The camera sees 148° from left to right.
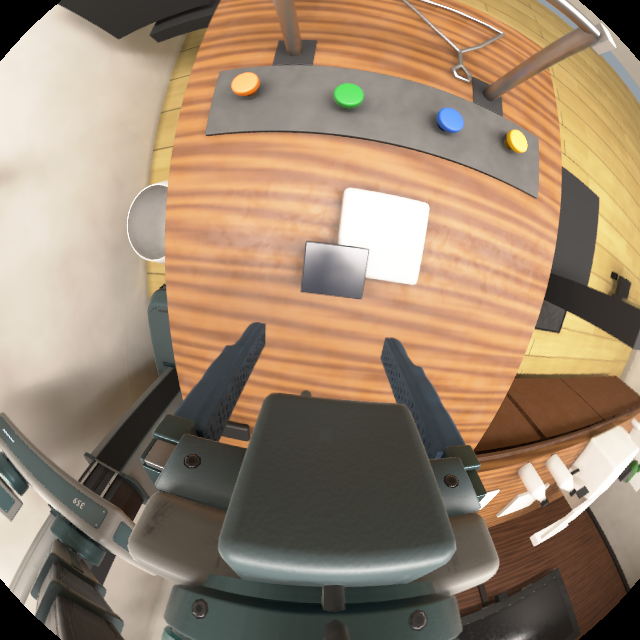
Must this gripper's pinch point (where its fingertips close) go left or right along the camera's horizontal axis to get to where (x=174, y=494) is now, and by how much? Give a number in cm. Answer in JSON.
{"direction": "left", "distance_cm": 3.6}

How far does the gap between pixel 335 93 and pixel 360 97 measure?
1.42 inches

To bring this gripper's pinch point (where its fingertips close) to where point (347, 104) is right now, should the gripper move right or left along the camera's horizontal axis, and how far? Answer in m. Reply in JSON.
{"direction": "right", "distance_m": 0.036}

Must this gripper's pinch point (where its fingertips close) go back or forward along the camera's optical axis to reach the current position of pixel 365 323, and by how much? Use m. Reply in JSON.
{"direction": "forward", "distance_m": 0.251}

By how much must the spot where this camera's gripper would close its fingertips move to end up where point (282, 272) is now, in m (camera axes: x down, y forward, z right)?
(-0.091, 0.224, -0.064)

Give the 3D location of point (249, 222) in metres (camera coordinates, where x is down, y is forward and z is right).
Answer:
(-0.156, 0.364, -0.112)

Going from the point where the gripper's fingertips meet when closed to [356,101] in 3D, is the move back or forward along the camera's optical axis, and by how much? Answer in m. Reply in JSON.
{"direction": "forward", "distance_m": 0.084}

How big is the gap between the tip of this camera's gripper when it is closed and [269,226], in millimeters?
269

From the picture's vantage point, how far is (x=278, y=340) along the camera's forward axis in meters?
0.436

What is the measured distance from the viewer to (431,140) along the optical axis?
295mm

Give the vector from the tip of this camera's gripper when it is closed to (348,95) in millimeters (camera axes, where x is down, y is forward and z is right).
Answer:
(-334, 81, 37)

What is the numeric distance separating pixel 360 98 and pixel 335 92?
3.7cm

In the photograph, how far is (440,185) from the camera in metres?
0.329

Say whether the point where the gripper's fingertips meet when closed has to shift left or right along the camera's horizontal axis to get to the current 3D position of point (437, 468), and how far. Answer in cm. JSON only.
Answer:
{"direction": "right", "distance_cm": 2.9}

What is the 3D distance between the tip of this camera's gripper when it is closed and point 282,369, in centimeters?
30.9

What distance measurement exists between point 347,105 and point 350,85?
1.48 inches

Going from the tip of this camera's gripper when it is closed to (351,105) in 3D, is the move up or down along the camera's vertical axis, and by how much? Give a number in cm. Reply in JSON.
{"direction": "up", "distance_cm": 31.9}

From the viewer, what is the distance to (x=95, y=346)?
814 millimetres

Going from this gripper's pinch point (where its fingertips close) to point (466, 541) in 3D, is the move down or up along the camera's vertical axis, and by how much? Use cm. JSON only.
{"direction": "down", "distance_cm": 3.4}

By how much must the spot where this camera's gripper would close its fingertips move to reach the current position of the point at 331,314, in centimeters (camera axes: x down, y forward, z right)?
(-2.4, 24.7, 1.6)
